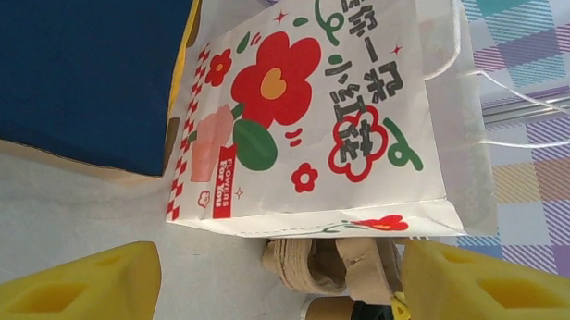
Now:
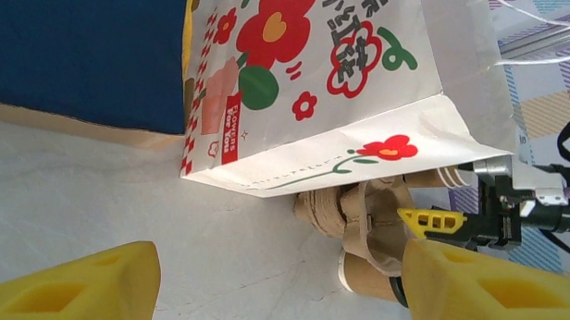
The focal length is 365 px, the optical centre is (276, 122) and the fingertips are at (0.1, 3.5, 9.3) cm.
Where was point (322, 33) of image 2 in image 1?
[324, 104]
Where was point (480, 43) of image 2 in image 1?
[467, 116]
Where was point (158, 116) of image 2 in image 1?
[138, 156]
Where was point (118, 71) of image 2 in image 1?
[103, 103]
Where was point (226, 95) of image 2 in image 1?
[219, 145]
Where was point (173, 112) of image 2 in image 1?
[153, 152]
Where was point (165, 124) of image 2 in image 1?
[144, 164]
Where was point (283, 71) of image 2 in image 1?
[282, 135]
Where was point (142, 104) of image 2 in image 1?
[123, 140]
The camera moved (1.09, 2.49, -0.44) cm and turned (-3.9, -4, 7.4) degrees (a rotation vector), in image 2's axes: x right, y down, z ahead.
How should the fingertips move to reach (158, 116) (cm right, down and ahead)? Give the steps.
In image 1: (138, 156)
Lens distortion: small
With the camera's turn undone = (138, 156) rotated by (3.9, 4, -7.4) degrees = (171, 146)
Disparity in y = 146 − 116 = 30 px
Pixels from centre = 146 − 122 = 24 px
Depth = (focal length × move down − pixels from centre × move ahead) ÷ disparity = (365 × 2.49 − 24 × (-0.44)) ÷ 30 = (908.85 − (-10.56)) ÷ 30 = 919.41 ÷ 30 = 30.6 cm
Right of the camera = (x − centre x) × depth ÷ focal length = (158 − 276) × 30.6 ÷ 365 = -9.9 cm
Down from the camera = (y − centre y) × depth ÷ focal length = (116 − 122) × 30.6 ÷ 365 = -0.5 cm
Offset = (right, down, depth) − fingertips = (-9.9, -0.5, 30.6) − (0.1, 3.5, 9.3) = (-10.0, -4.0, 21.3) cm
Between the fingers? no
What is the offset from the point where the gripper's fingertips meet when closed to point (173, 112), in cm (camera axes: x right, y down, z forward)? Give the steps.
In image 1: (153, 152)
Lens distortion: small
With the camera's turn undone = (153, 152) rotated by (3.9, 4, -7.4) degrees = (184, 140)
Disparity in y = 140 − 112 = 28 px
Pixels from centre = 140 − 122 = 18 px
Depth = (focal length × move down − pixels from centre × move ahead) ÷ disparity = (365 × 2.49 − 18 × (-0.44)) ÷ 28 = (908.85 − (-7.92)) ÷ 28 = 916.77 ÷ 28 = 32.7 cm
Right of the camera = (x − centre x) × depth ÷ focal length = (173 − 276) × 32.7 ÷ 365 = -9.2 cm
Down from the camera = (y − centre y) × depth ÷ focal length = (112 − 122) × 32.7 ÷ 365 = -0.9 cm
Offset = (right, down, depth) − fingertips = (-9.2, -0.9, 32.7) − (0.1, 3.5, 9.3) = (-9.3, -4.4, 23.4) cm
Between the fingers? no
